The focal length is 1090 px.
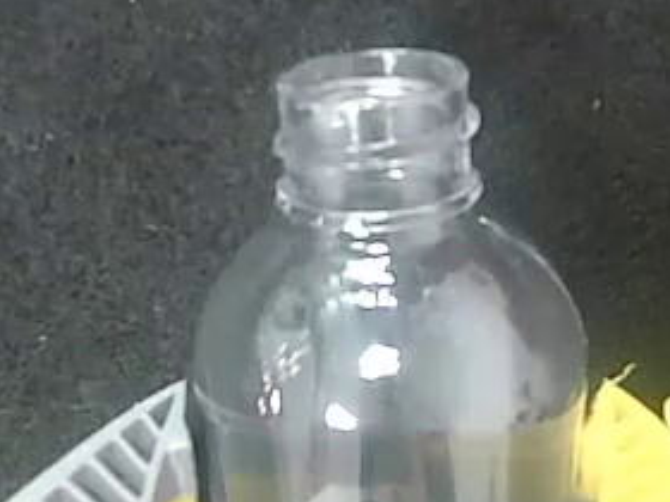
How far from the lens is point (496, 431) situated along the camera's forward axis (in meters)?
0.111

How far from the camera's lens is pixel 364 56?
0.115m

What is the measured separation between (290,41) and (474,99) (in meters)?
0.025

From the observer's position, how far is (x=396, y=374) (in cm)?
11.0

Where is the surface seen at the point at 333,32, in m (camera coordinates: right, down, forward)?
(0.000, -0.027, 0.136)

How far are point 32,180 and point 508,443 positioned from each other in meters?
0.071

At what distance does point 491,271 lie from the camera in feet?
0.379

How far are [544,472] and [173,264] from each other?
0.057 metres

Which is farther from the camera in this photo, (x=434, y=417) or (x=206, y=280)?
(x=206, y=280)

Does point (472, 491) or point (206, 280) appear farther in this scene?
point (206, 280)

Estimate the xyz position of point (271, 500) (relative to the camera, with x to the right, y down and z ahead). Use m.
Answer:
(-0.007, 0.026, 0.115)

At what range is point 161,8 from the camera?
0.446ft

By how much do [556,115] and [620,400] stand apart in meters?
0.037

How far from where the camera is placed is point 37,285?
0.145 meters

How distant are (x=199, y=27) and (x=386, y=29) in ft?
0.076

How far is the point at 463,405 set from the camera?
0.110 metres

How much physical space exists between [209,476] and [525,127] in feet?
0.194

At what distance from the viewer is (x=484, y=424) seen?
0.111 meters

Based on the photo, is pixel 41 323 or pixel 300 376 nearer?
pixel 300 376

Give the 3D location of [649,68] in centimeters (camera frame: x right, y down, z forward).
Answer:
(4.0, -2.3, 13.8)

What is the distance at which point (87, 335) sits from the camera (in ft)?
0.482
